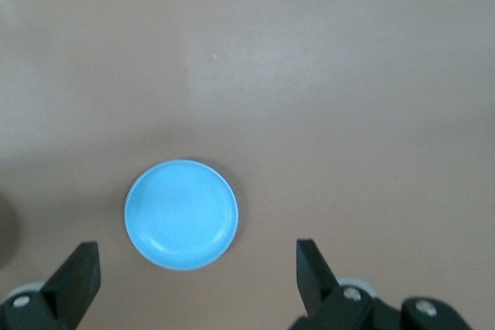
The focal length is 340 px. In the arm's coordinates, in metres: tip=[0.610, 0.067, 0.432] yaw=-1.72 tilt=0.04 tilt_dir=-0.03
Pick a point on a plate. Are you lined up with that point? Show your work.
Plate: at (180, 209)
Spot straight below the gripper: (212, 138)
Gap right in the image ≈ -0.060 m
Gap up in the image ≈ -0.126 m
Image right, in the arm's axes = (cos(yaw), sin(yaw)) = (cos(-1.72), sin(-1.72)) = (-0.149, -0.989)
Image up, in the arm's axes = (-sin(yaw), cos(yaw)) = (0.989, -0.149)
Move = gap right · image right + gap up · image up = -0.060 · (-0.149, -0.989) + (-0.126) · (0.989, -0.149) = (-0.116, 0.078) m
Goal = tip + move = (0.610, 0.067) + (-0.116, 0.078) = (0.494, 0.145) m
Distance to move = √((-0.116)² + 0.078²) = 0.140 m
Lined up (within 0.02 m)? 0.140 ≥ 0.02, so no
